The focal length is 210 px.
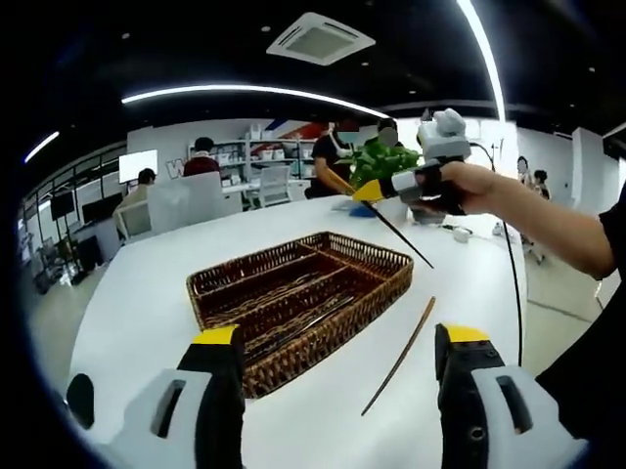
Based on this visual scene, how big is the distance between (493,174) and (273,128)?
4.837 meters

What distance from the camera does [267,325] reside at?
0.850 feet

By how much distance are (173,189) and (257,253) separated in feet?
2.746

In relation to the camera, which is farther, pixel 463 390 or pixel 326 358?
pixel 326 358

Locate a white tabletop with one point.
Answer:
[147, 303]

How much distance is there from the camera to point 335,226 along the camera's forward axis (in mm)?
739

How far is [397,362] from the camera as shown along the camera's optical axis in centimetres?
20.9

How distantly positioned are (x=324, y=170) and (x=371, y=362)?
146.2 cm

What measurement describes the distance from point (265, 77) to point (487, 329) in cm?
362.3

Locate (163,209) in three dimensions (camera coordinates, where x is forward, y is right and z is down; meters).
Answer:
(0.788, -0.851, -0.155)

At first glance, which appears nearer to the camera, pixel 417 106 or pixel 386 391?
pixel 386 391

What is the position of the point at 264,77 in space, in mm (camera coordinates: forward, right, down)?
(2345, -1033, -2521)

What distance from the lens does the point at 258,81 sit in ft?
7.955

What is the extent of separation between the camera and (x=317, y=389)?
181 mm

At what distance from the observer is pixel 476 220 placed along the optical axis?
808mm

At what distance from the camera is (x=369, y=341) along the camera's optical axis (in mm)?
248

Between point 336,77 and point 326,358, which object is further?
point 336,77

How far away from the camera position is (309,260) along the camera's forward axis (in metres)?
0.397

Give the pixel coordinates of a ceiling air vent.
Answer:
[320, 38]
